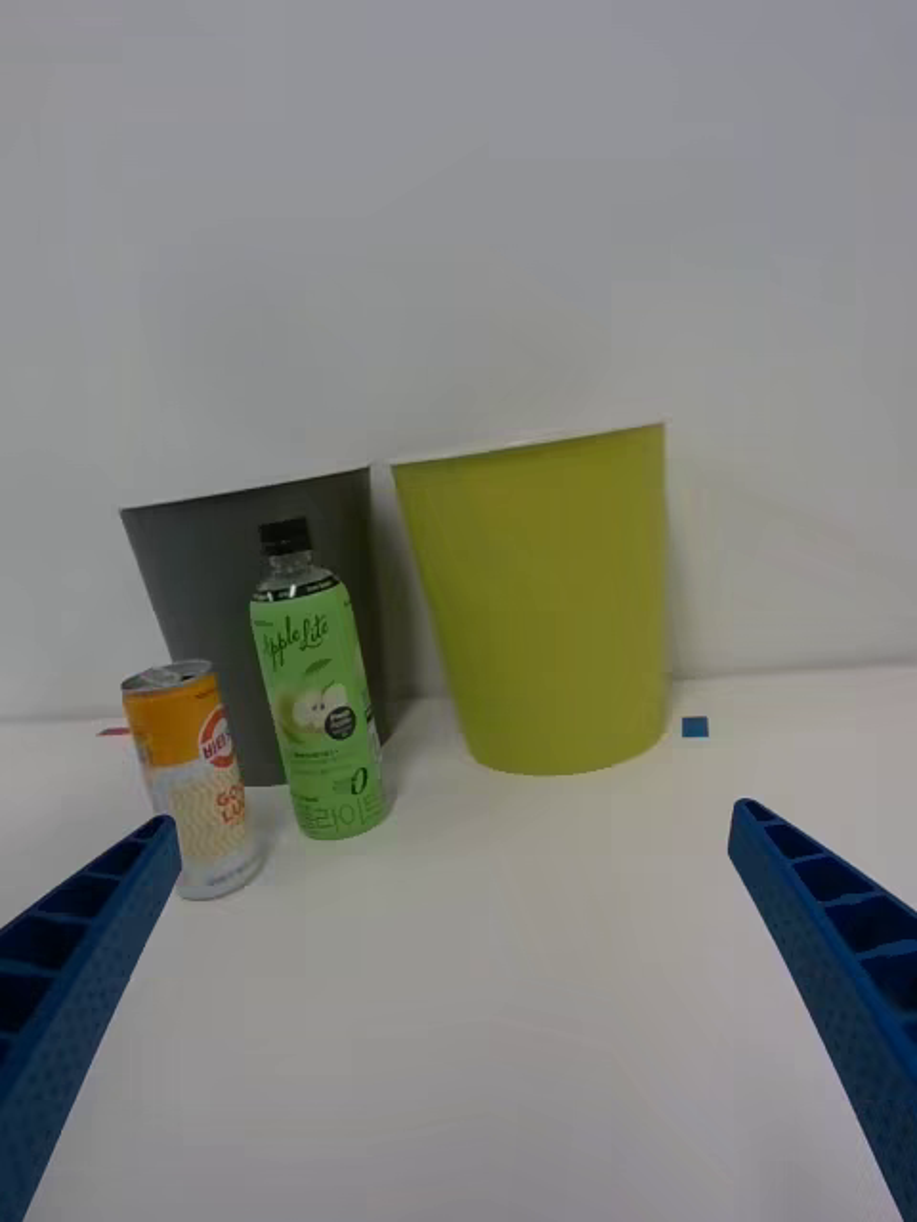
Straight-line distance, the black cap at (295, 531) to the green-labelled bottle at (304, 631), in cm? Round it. Estimated: 6 centimetres.
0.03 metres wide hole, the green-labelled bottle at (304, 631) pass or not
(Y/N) N
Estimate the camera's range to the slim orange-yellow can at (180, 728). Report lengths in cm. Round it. Maybe 41 centimetres.
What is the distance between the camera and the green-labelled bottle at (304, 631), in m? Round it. Somewhere near 0.45 metres.
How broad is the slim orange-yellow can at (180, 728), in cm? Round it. Maybe 5 centimetres.
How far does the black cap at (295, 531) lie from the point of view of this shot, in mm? 455 millimetres or so.
